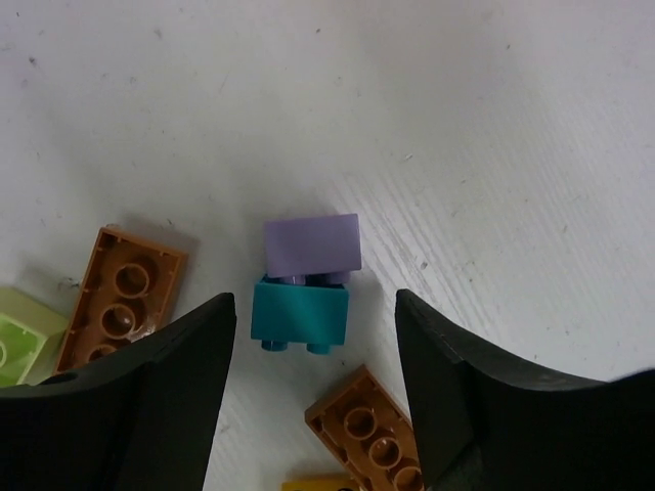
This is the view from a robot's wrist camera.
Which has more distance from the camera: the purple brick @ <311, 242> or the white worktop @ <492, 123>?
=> The white worktop
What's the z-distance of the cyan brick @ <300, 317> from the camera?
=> About 13.5 centimeters
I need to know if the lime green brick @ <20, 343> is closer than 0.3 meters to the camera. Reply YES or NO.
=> YES
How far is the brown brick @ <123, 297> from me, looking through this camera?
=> About 15.3 centimeters
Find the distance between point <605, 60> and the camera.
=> About 17.2 centimeters
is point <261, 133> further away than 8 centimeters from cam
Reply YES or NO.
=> YES
